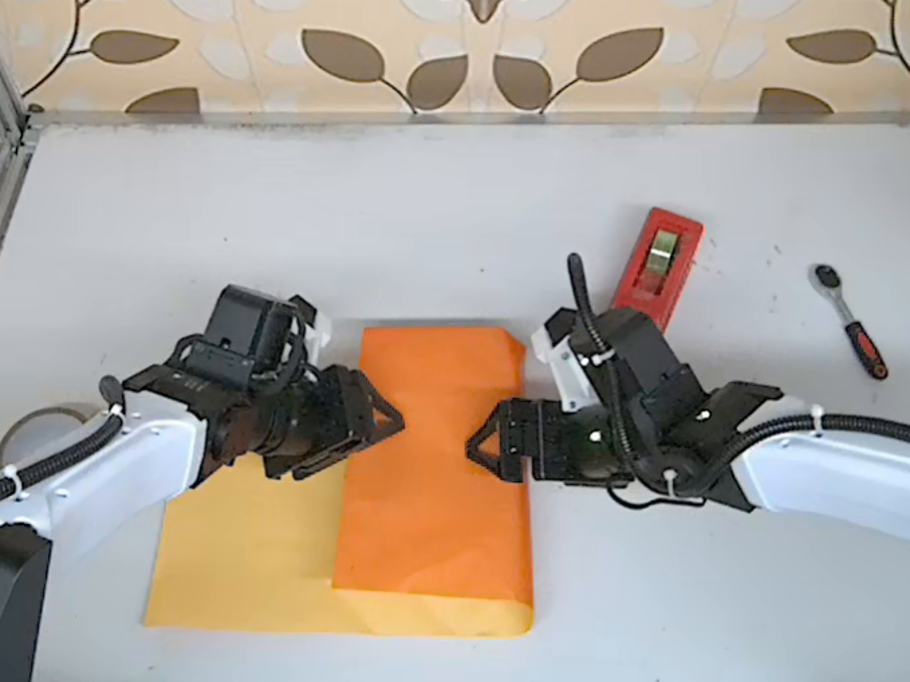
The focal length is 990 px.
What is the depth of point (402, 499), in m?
0.850
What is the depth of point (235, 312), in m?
0.717
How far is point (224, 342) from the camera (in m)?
0.716
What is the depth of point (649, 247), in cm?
101.1
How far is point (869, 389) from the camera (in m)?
0.993
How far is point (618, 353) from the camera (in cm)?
70.1
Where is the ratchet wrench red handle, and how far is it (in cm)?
(824, 276), 106.3 cm
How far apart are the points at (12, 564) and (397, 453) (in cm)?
46.5
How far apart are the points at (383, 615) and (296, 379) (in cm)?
22.3
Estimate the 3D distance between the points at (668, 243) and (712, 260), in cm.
11.2
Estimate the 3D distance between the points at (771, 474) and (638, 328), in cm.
14.2
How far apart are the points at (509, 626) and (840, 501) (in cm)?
36.6
